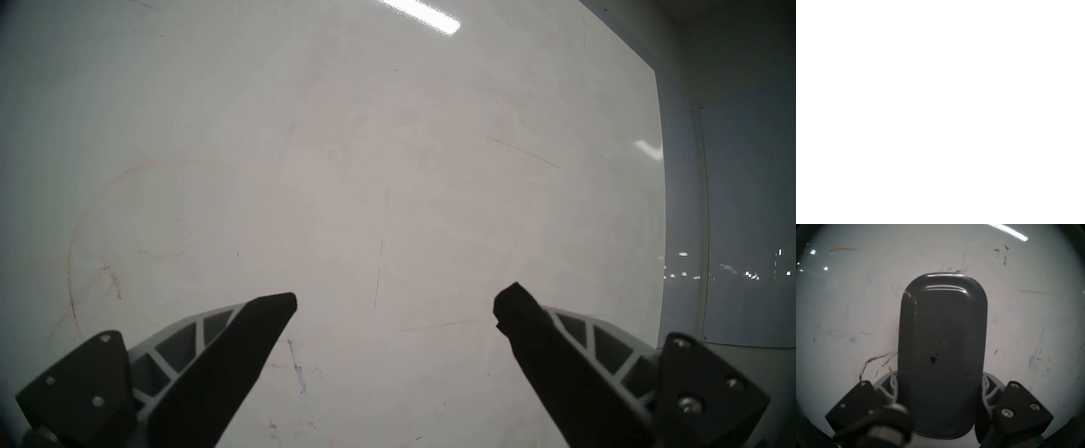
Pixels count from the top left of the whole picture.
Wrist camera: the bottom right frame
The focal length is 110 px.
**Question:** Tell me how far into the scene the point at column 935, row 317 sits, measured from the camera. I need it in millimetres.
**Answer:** 84 mm

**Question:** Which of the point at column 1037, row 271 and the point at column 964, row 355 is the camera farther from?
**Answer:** The point at column 1037, row 271

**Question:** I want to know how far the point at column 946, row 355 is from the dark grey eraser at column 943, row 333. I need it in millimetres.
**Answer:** 17 mm

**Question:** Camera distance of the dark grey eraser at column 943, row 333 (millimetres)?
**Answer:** 84 mm

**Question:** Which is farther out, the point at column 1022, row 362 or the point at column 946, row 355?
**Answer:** The point at column 1022, row 362

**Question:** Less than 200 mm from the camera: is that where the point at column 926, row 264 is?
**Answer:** Yes

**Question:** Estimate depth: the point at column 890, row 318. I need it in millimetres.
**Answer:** 100 mm

